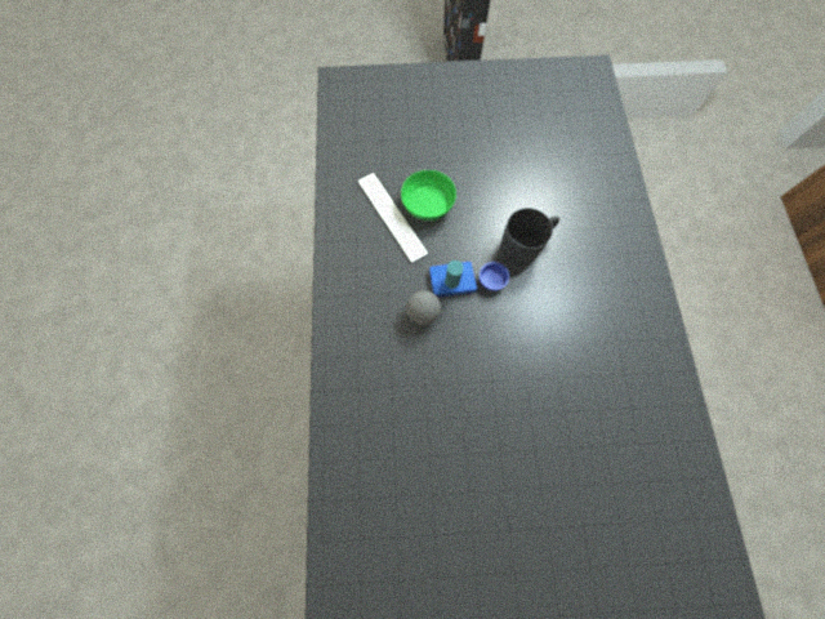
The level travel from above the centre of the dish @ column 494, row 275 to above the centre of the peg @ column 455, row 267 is 2.8 inches.
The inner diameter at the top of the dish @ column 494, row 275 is 1.8 inches.
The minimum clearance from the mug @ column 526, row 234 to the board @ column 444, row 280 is 2.4 inches.
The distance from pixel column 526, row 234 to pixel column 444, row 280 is 7.2 inches.
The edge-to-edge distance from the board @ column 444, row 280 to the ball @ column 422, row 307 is 0.3 inches.
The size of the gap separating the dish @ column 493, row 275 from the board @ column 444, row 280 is 0.3 inches.
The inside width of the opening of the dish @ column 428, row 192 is 3.8 inches.
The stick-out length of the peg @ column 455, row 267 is 2.2 inches.
